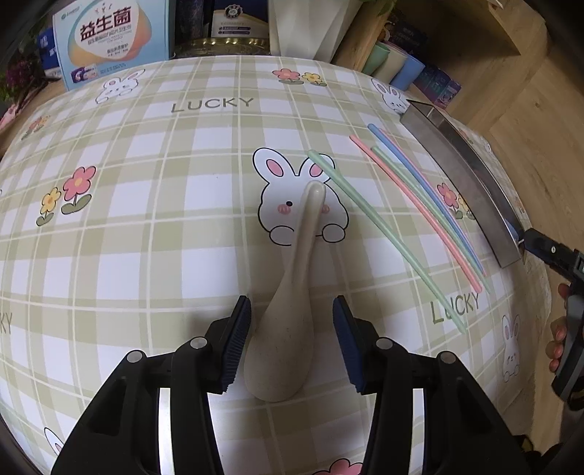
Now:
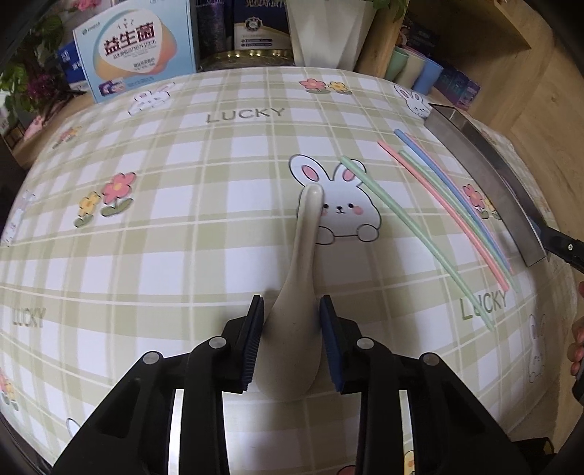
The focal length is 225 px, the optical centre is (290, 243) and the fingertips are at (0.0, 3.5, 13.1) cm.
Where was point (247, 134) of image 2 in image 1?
[211, 125]
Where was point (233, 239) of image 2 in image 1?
[190, 239]
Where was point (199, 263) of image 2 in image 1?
[156, 266]
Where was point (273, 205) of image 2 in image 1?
[233, 203]
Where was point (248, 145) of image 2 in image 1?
[212, 137]
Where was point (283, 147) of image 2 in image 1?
[248, 140]
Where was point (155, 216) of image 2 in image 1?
[112, 214]
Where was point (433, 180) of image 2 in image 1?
[405, 178]
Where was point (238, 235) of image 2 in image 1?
[195, 234]
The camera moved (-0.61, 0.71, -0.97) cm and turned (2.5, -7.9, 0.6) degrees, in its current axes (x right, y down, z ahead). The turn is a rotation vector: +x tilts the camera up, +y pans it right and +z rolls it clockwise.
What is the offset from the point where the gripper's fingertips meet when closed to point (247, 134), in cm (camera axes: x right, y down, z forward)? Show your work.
Match in image 1: (211, 125)
Lens distortion: too large to triangulate
Estimated depth ~ 21.1 cm
Right of the camera ~ -4.5 cm
Down from the camera ~ -11.2 cm
Offset = (right, down, depth) - fingertips = (-4.5, -11.2, 21.1) - (0.0, 3.5, 13.1) = (-4.5, -14.7, 8.0) cm
Between the fingers? no
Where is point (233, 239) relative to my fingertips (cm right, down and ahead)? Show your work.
Match in image 1: (190, 239)
Lens distortion: small
With the camera's turn undone = (190, 239) rotated by (-2.5, 7.9, -0.6) degrees = (225, 250)
Disparity in y = 250 - 239 = 11 px
Pixels from centre = 250 - 243 = 7 px
Depth = (focal length * move down - pixels from centre * move ahead) / disparity = (225 * 0.71 - 7 * (-0.97)) / 11 = (159.75 - (-6.79)) / 11 = 166.54 / 11 = 15.1 cm
Right of the camera = (x - centre x) * depth / focal length = (233 - 290) * 15.1 / 225 = -3.8 cm
Down from the camera = (y - centre y) * depth / focal length = (239 - 243) * 15.1 / 225 = -0.3 cm
Offset = (right, down, depth) - fingertips = (-3.8, -0.3, 15.1) - (0.0, 3.5, 13.1) = (-3.8, -3.8, 2.0) cm
Between the fingers? no
